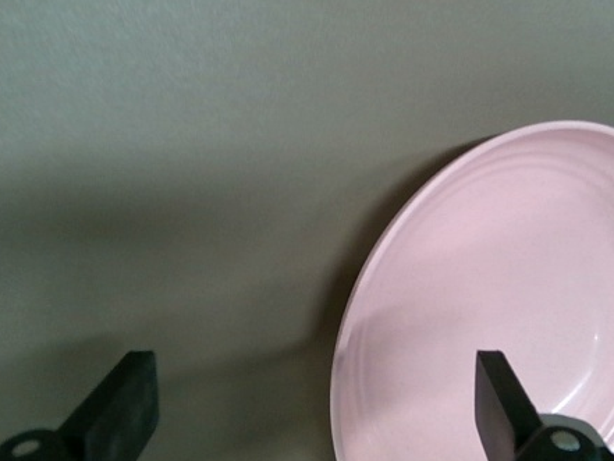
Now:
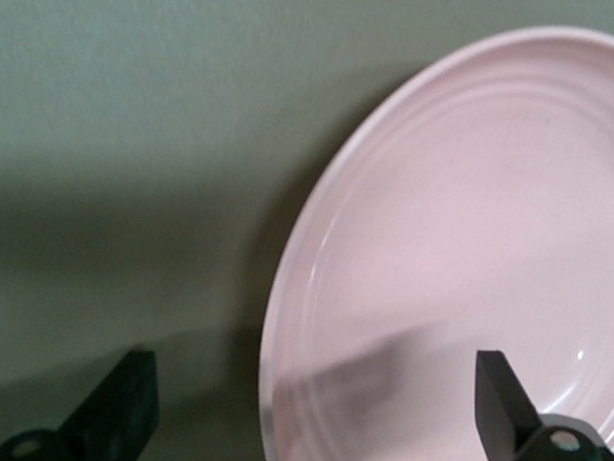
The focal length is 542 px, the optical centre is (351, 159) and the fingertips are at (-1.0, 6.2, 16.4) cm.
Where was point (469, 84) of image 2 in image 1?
[486, 164]
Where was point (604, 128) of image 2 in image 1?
[599, 188]
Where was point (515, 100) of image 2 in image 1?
[524, 170]
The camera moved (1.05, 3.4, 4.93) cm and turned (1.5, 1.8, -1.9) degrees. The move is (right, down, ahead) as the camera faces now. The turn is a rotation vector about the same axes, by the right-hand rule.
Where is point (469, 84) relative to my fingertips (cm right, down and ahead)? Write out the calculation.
Match in image 1: (486, 164)
Lens distortion: small
Corrected for the turn = (486, 164) rotated by (-1.5, -1.8, 1.9) degrees = (468, 182)
Shift in y = 182 - 84 = 98 px
Pixels from centre = 182 - 159 = 23 px
Depth = (focal length * move down - pixels from centre * move ahead) / shift = (542 * 3.4 - 23 * 4.93) / 98 = (1842.8 - 113.39) / 98 = 1729.41 / 98 = 17.6 cm
Right of the camera = (x - centre x) * depth / focal length = (469 - 351) * 17.6 / 542 = 3.8 cm
Down from the camera = (y - centre y) * depth / focal length = (84 - 159) * 17.6 / 542 = -2.4 cm
Offset = (right, down, depth) - fingertips = (3.8, -2.4, 17.6) - (-1.0, 6.2, 16.4) = (4.8, -8.6, 1.2) cm
Is that point where the fingertips would close? no
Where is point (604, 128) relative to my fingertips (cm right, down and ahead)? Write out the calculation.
Match in image 1: (599, 188)
Lens distortion: small
Corrected for the turn = (599, 188) rotated by (-1.5, -1.8, 1.9) degrees = (578, 210)
Shift in y = 210 - 128 = 82 px
Pixels from centre = 210 - 159 = 51 px
Depth = (focal length * move down - pixels from centre * move ahead) / shift = (542 * 3.4 - 51 * 4.93) / 82 = (1842.8 - 251.43) / 82 = 1591.37 / 82 = 19.4 cm
Right of the camera = (x - centre x) * depth / focal length = (604 - 351) * 19.4 / 542 = 9.1 cm
Down from the camera = (y - centre y) * depth / focal length = (128 - 159) * 19.4 / 542 = -1.1 cm
Offset = (right, down, depth) - fingertips = (9.1, -1.1, 19.4) - (-1.0, 6.2, 16.4) = (10.1, -7.3, 3.0) cm
Is that point where the fingertips would close? no
